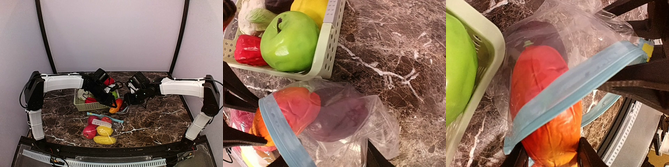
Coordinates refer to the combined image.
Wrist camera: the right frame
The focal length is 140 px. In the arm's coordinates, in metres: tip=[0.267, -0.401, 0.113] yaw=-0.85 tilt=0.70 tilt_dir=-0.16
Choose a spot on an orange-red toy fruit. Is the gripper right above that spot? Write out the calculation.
Orange-red toy fruit: at (533, 74)
Spot straight below the gripper: (553, 143)
Offset right in the picture ≈ -0.019 m
Offset up in the picture ≈ 0.053 m
Picture right, in the arm's axes = (cos(yaw), sin(yaw)) = (cos(-0.85), sin(-0.85)) = (0.660, -0.751)
Picture up, in the arm's axes = (-sin(yaw), cos(yaw)) = (0.751, 0.660)
Move = offset right × picture right + offset up × picture up = -0.019 × (0.660, -0.751) + 0.053 × (0.751, 0.660) = (0.027, 0.049) m
Target = tip + move = (0.267, -0.401) + (0.027, 0.049) = (0.294, -0.352) m
Length of the move = √(0.027² + 0.049²) = 0.056 m
Lined up (within 0.02 m)? 0.056 ≥ 0.02, so no
